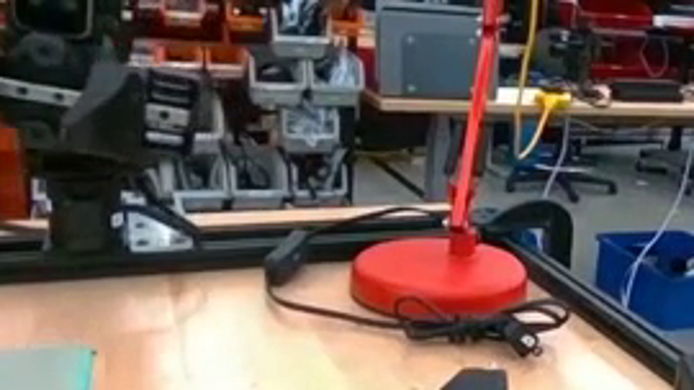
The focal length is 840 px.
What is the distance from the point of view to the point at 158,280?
2.357ft

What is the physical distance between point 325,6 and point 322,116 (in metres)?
0.288

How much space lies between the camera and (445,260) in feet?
2.263

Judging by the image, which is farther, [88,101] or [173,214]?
[173,214]

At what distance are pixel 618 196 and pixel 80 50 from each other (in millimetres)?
3402

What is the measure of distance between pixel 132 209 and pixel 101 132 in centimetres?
23.9

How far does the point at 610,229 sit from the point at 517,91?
112.4cm

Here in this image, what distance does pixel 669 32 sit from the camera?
3301 mm

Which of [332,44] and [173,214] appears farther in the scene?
[332,44]

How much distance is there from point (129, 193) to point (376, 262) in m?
0.239

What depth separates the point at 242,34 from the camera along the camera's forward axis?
2296 mm

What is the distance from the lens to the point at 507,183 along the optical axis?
11.262ft

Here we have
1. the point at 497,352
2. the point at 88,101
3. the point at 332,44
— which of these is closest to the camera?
the point at 88,101

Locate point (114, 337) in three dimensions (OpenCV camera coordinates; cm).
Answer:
(-15.5, 9.9, 60.4)

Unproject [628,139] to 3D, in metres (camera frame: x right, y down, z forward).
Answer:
(1.413, -0.283, 4.031)

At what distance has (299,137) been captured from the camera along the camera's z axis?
90.88 inches

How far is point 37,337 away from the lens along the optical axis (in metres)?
0.606

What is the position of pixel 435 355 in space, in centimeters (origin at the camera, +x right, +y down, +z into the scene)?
(6.2, 11.2, 57.4)

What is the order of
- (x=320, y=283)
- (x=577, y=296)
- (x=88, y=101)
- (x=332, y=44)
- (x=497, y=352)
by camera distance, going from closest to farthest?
(x=88, y=101), (x=497, y=352), (x=577, y=296), (x=320, y=283), (x=332, y=44)

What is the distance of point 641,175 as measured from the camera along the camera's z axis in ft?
12.964

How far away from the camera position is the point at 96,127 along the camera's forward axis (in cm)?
53.0

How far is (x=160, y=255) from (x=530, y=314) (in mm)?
314
